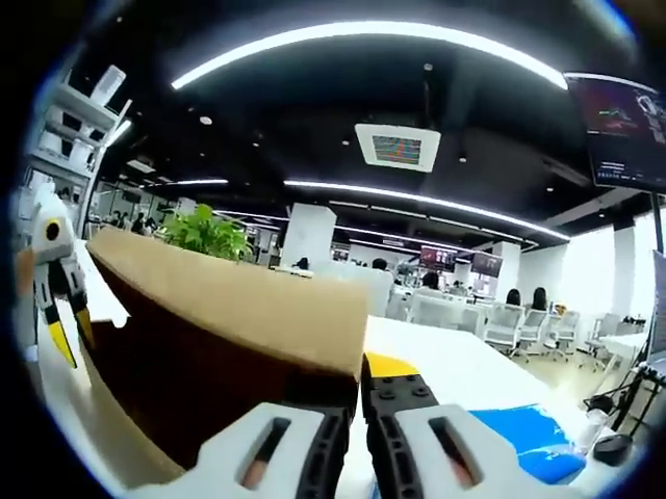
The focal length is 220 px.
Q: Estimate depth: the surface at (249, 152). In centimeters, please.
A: roughly 327 cm
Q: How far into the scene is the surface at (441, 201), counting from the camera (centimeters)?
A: roughly 381 cm
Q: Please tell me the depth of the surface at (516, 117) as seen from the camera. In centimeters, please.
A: roughly 145 cm
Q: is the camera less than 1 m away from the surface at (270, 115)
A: no
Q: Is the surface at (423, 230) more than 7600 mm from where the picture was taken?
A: no
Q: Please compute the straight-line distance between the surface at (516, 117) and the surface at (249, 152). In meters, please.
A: roughly 3.98 m
